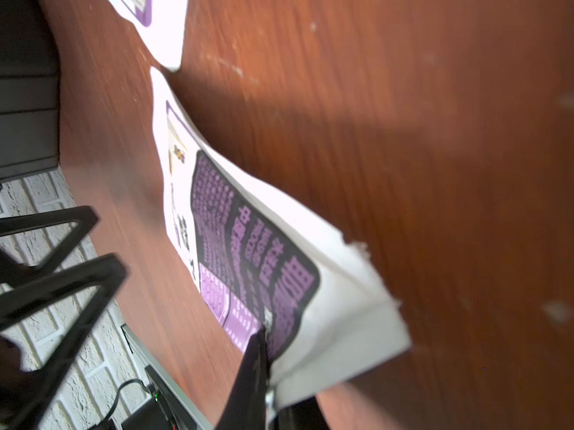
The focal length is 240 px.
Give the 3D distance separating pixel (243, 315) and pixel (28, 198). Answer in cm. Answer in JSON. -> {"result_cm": 66.9}
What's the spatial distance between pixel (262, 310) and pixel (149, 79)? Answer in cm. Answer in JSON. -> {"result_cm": 10.8}
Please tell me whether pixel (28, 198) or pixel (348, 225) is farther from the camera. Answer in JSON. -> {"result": "pixel (28, 198)"}
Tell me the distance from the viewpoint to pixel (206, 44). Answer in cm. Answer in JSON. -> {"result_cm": 7.8}
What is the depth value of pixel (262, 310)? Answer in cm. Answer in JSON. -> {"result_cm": 9.3}
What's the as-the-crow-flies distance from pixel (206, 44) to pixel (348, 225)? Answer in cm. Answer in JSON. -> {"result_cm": 7.1}
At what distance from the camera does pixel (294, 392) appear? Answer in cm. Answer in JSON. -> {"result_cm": 6.6}
